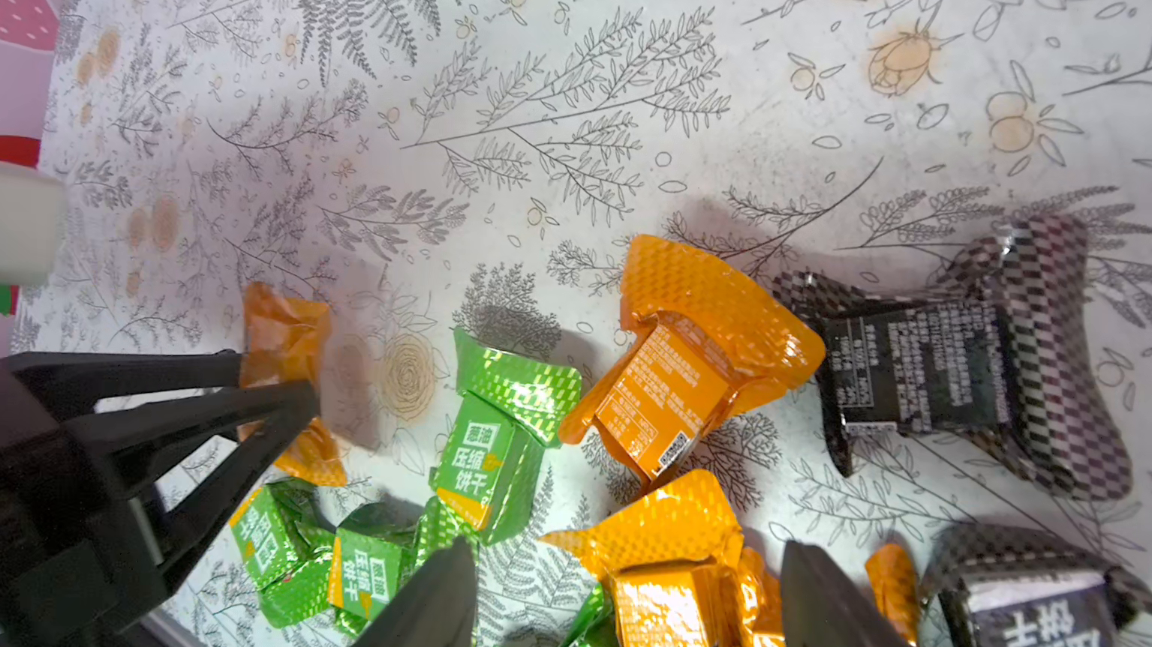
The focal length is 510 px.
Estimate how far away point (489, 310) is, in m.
0.230
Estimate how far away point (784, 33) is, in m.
0.182
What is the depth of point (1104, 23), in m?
0.143
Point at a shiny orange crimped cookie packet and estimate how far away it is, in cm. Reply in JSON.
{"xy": [724, 351], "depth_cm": 16.6}
